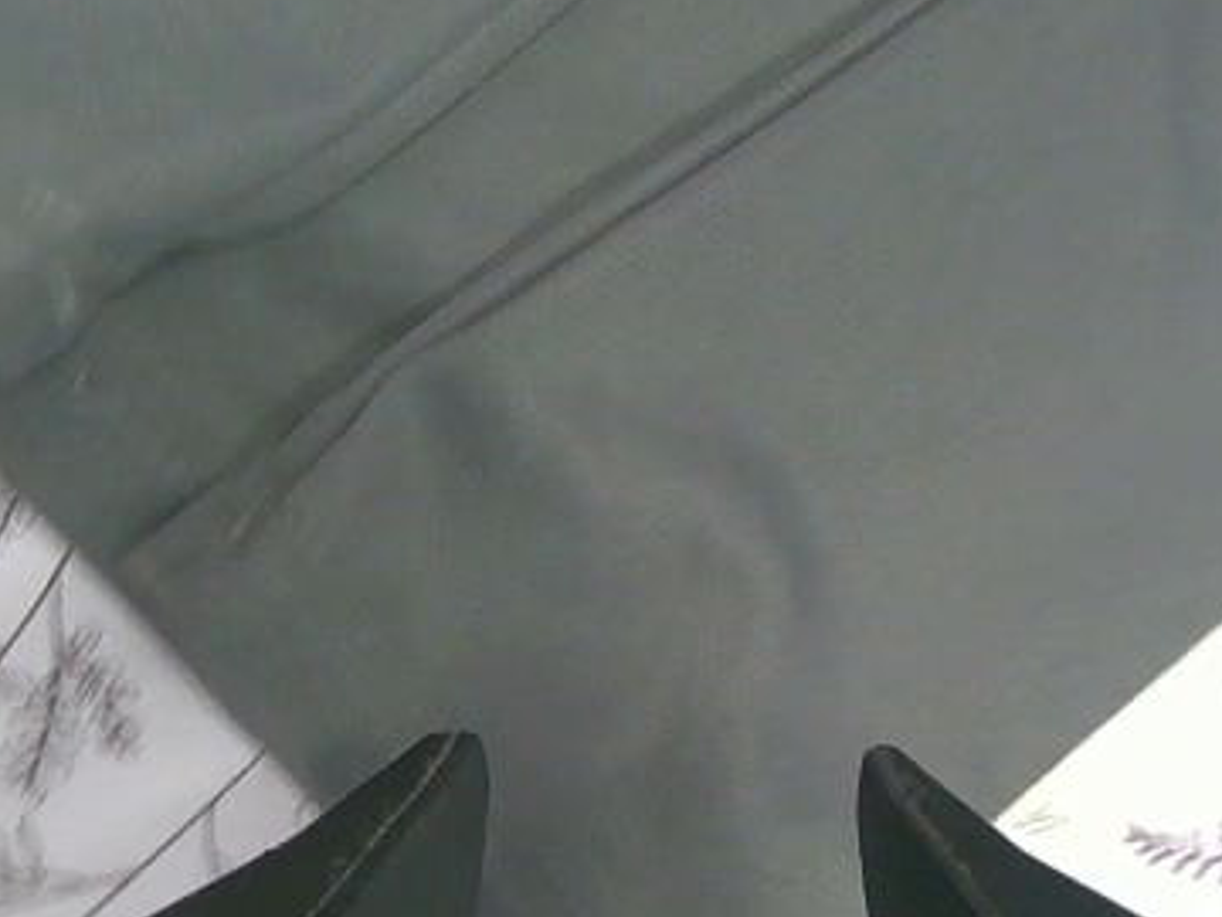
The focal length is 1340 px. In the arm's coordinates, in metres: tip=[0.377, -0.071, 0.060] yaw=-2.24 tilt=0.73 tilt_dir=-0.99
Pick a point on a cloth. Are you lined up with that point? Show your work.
Cloth: at (734, 290)
Where the gripper would land if lowered straight down: (585, 686)
Offset right in the image ≈ 0.021 m
Offset up in the image ≈ 0.055 m
Image right, in the arm's axes = (cos(yaw), sin(yaw)) = (cos(-2.24), sin(-2.24)) = (-0.620, -0.784)
Image up, in the arm's axes = (-sin(yaw), cos(yaw)) = (0.784, -0.620)
Move = offset right × image right + offset up × image up = 0.021 × (-0.620, -0.784) + 0.055 × (0.784, -0.620) = (0.030, -0.051) m
Goal = tip + move = (0.377, -0.071) + (0.030, -0.051) = (0.407, -0.122) m
Length of the move = √(0.030² + (-0.051)²) = 0.059 m
Lined up (within 0.02 m)? 0.059 ≥ 0.02, so no
